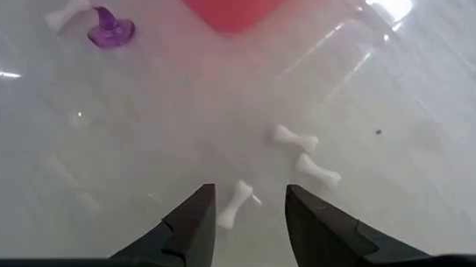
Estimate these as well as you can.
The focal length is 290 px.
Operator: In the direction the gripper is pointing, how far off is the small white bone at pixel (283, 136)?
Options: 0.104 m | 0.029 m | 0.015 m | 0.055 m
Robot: 0.055 m
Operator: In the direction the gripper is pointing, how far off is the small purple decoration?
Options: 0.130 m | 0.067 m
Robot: 0.067 m
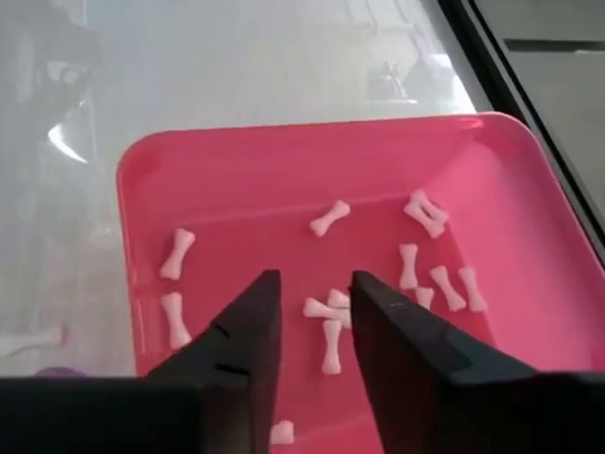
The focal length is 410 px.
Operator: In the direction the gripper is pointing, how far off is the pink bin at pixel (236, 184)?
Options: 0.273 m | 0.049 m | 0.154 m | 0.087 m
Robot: 0.087 m
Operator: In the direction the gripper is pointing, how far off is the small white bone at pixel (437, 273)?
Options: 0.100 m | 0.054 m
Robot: 0.100 m
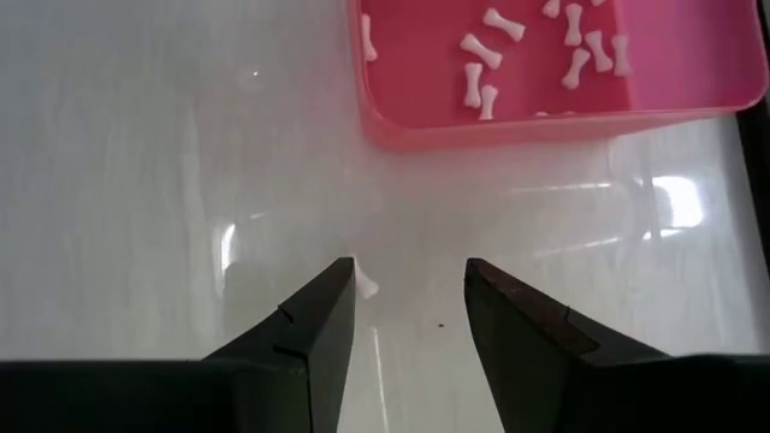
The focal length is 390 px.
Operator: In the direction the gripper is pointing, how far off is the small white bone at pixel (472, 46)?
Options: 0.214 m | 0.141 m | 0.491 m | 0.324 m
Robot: 0.141 m
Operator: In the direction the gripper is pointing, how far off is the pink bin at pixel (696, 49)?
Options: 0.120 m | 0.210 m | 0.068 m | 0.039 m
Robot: 0.120 m
